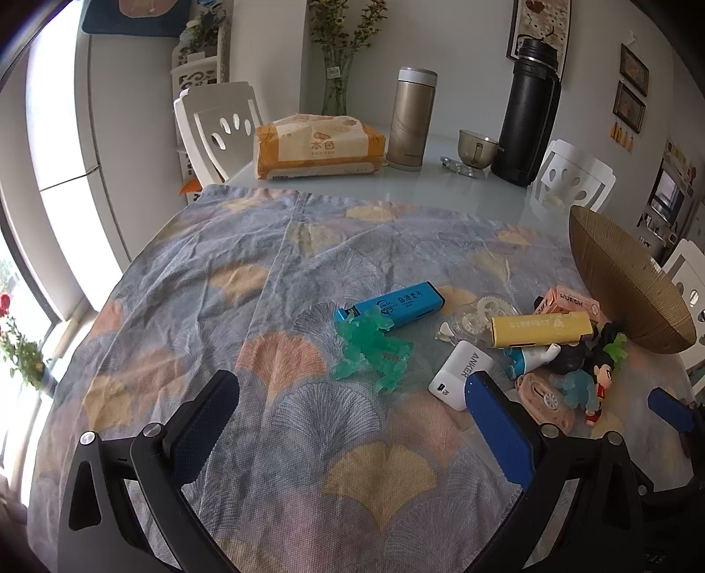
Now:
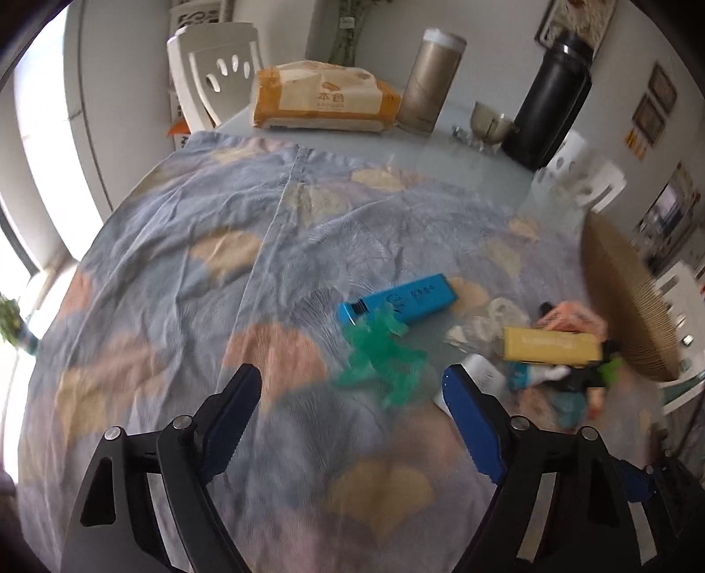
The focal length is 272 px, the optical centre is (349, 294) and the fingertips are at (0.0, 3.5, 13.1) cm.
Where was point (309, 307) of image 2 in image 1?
[310, 318]
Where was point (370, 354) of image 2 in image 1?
[361, 347]
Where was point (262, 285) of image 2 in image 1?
[270, 303]
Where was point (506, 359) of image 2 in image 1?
[496, 346]
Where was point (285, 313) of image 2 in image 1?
[290, 323]
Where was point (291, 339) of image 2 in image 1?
[294, 343]
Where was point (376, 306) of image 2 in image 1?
[366, 309]
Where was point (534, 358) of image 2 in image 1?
[524, 340]
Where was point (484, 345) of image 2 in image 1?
[474, 338]
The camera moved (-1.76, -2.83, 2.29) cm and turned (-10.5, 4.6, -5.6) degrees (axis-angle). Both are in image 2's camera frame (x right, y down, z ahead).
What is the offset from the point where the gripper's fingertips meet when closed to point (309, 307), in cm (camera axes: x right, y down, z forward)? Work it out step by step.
Same point in image 1: (310, 318)
Lens distortion: small
With the camera's turn undone = (310, 318) rotated by (10.5, -4.6, 5.6) degrees = (288, 263)
Disparity in y = 263 - 307 = -44 px
Pixels from centre = 263 - 294 = -31 px
Depth = (focal length × move down - pixels from centre × move ahead) / disparity = (272 × (-2.83) - (-31) × 2.29) / (-44) = (-769.76 - (-70.99)) / (-44) = -698.77 / (-44) = 15.9 cm
Right of the camera = (x - centre x) × depth / focal length = (309 - 349) × 15.9 / 272 = -2.3 cm
Down from the camera = (y - centre y) × depth / focal length = (307 - 294) × 15.9 / 272 = 0.8 cm
From the fingertips = (right, down, depth) - fingertips = (-2.3, 0.8, 15.9) - (0.0, 3.5, 13.1) = (-2.3, -2.7, 2.8) cm
Is that point where the fingertips would close? no
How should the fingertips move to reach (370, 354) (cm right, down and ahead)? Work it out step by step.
Same point in image 1: (361, 347)
Lens distortion: small
With the camera's turn undone = (361, 347) rotated by (10.5, -4.6, 5.6) degrees = (336, 296)
Disparity in y = 296 - 354 = -58 px
Pixels from centre = 296 - 294 = 2 px
Depth = (focal length × move down - pixels from centre × move ahead) / disparity = (272 × (-2.83) - 2 × 2.29) / (-58) = (-769.76 - 4.58) / (-58) = -774.34 / (-58) = 13.4 cm
Right of the camera = (x - centre x) × depth / focal length = (370 - 349) × 13.4 / 272 = 1.0 cm
Down from the camera = (y - centre y) × depth / focal length = (354 - 294) × 13.4 / 272 = 3.0 cm
From the fingertips = (right, down, depth) - fingertips = (1.0, 3.0, 13.4) - (0.0, 3.5, 13.1) = (1.0, -0.5, 0.3) cm
Is that point where the fingertips would close? yes
